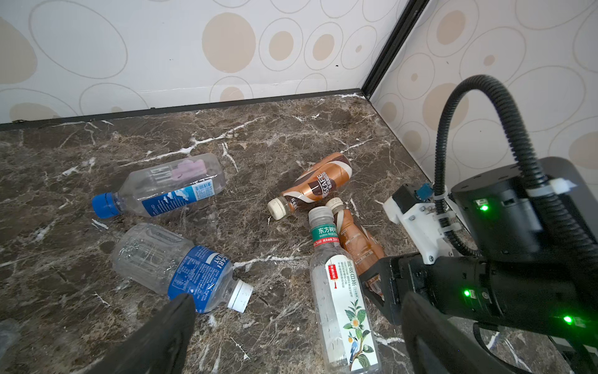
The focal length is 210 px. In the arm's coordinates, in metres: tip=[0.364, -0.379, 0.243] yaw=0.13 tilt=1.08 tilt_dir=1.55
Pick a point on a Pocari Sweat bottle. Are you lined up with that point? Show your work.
Pocari Sweat bottle: at (181, 268)
Going straight down, the gripper lands at: (247, 328)
Error right in the picture: about -0.085 m
Error up in the picture: about 0.051 m
Picture right, in the arm's axes = (cos(yaw), sin(yaw)) = (cos(0.13), sin(0.13)) = (0.992, 0.130)
Picture up, in the arm's axes = (-sin(yaw), cos(yaw)) = (-0.130, 0.992)
Move = error right * picture right + error up * picture up = -0.085 * (0.992, 0.130) + 0.051 * (-0.130, 0.992) = (-0.091, 0.040) m
New position = tip + move = (0.364, -0.379) + (-0.091, 0.040) = (0.273, -0.339) m
Length of the move = sqrt((-0.091)^2 + 0.040^2) = 0.099 m
Lined up (within 0.02 m)? 0.099 >= 0.02, so no
